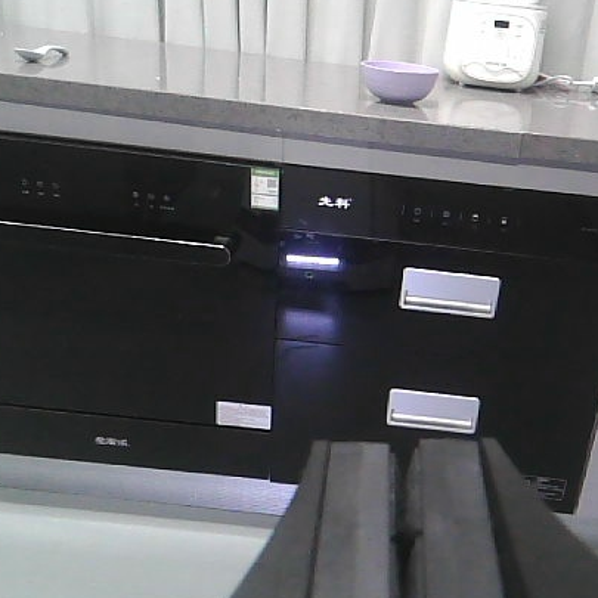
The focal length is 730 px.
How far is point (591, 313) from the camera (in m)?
1.233
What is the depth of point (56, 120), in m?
1.132
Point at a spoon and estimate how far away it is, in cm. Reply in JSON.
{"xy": [40, 53], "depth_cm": 122.9}
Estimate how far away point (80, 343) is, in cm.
127.9
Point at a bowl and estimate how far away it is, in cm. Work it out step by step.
Location: (399, 81)
Edges: (362, 79), (434, 86)
Size in pixels = √((434 - 362)² + (86 - 79)²) = 72 px
Physical size ≈ 12.0 cm
Distance = focal length × physical size / size in pixels = 730 × 12.0 / 72 = 121.7 cm
